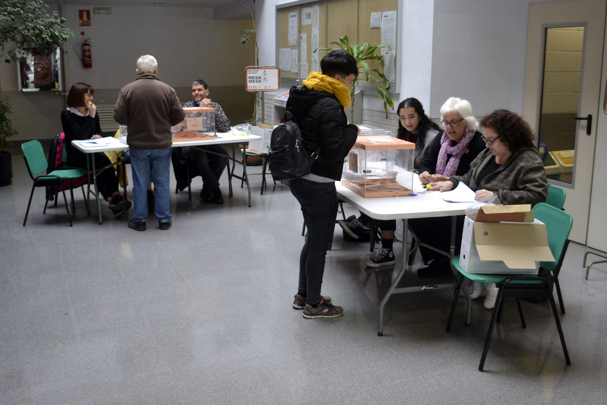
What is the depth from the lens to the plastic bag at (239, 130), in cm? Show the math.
Opposite edges: (230, 129), (251, 125)
Real span across the view ≈ 24.2 cm
Span in the image = √((251 - 230)² + (129 - 125)²) = 21 px
Focal length ≈ 560 px
Depth = focal length × real span / span in the image = 560 × 24.2 / 21 = 645.3 cm
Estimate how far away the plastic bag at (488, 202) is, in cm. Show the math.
Opposite edges: (466, 215), (497, 195)
Real span across the view ≈ 19.8 cm
Span in the image = √((497 - 466)² + (215 - 195)²) = 37 px
Depth = focal length × real span / span in the image = 560 × 19.8 / 37 = 299.7 cm
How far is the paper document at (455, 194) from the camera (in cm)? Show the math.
Opposite edges: (437, 195), (475, 195)
Real span across the view ≈ 23.0 cm
Span in the image = 475 - 437 = 38 px
Depth = focal length × real span / span in the image = 560 × 23.0 / 38 = 338.9 cm
